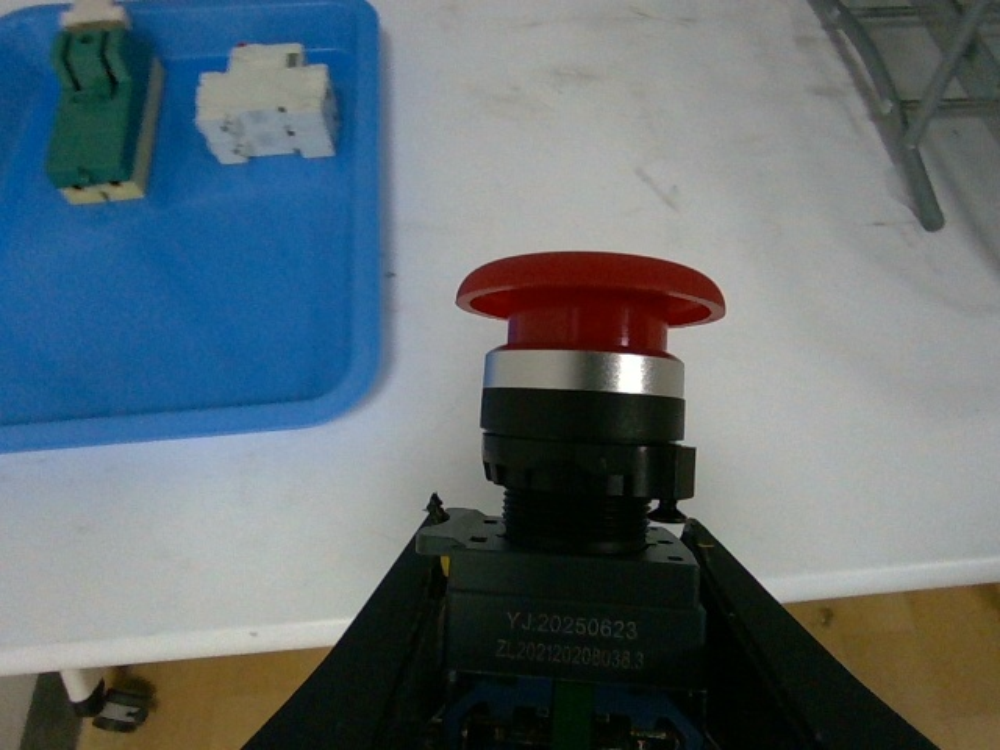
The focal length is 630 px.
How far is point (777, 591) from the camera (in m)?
0.282
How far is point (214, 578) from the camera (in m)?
0.281
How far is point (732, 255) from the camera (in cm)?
36.6
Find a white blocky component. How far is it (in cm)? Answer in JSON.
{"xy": [267, 110], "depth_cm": 36.9}
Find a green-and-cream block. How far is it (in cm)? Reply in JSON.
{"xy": [102, 110], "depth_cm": 37.2}
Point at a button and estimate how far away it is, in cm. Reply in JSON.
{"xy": [586, 392], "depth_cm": 7.7}
